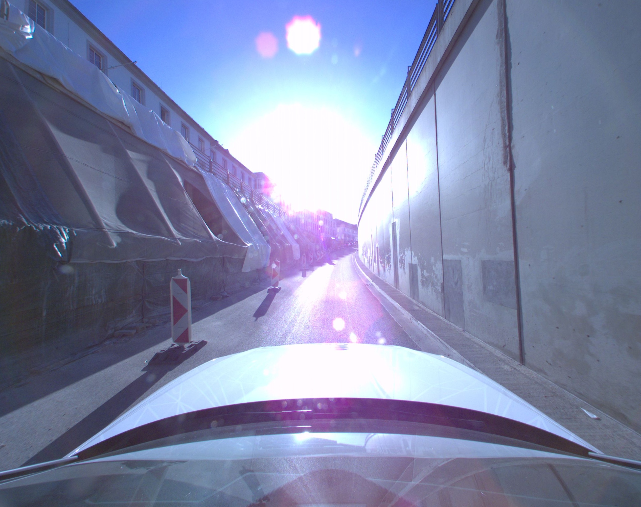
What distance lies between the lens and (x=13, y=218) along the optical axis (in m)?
3.17

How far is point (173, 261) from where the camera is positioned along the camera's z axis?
20.3ft

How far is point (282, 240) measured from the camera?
61.3 ft

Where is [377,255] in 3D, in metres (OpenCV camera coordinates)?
(2.86, 0.18, 13.10)

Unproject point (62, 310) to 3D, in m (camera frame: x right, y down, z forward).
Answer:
(-3.99, 0.87, 3.64)

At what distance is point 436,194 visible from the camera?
511 cm

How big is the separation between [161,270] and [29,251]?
101 inches

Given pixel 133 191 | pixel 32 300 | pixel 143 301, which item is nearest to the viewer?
pixel 32 300

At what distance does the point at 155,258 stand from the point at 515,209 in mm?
6855

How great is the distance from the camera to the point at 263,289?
32.8ft

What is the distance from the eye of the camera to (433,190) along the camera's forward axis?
17.3 feet

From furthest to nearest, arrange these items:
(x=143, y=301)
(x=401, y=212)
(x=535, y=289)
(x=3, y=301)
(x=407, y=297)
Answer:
(x=401, y=212)
(x=407, y=297)
(x=143, y=301)
(x=3, y=301)
(x=535, y=289)

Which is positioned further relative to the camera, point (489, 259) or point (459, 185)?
point (459, 185)

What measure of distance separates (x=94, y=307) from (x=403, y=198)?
775 centimetres

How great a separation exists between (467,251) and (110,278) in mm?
6421

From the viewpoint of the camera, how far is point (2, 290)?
2980 millimetres

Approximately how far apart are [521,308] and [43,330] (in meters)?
6.48

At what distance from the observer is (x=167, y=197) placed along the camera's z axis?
7.07 meters

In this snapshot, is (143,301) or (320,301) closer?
(143,301)

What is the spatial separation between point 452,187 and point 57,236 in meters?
6.39

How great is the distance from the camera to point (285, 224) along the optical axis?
25125 millimetres

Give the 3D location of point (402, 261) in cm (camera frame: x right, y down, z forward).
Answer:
(258, 32, 797)

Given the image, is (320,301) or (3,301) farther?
(320,301)
